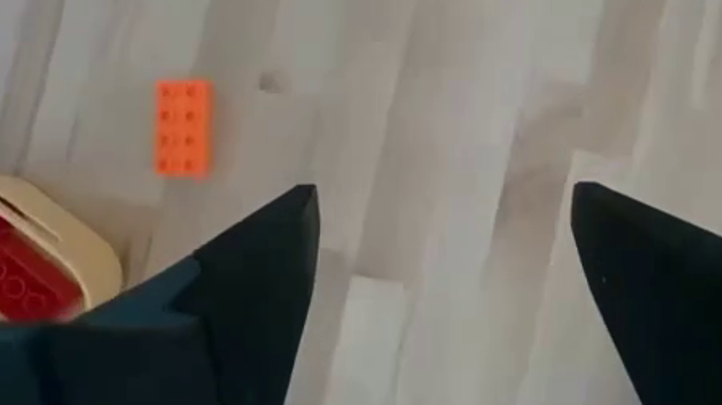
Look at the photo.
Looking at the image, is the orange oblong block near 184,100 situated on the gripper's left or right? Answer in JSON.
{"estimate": "left"}

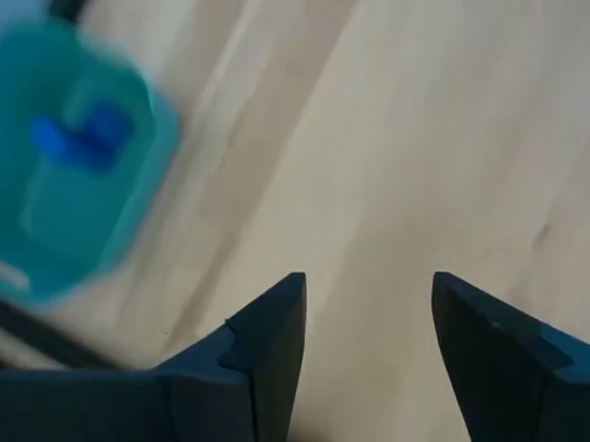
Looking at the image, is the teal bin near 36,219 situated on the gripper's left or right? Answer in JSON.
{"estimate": "left"}

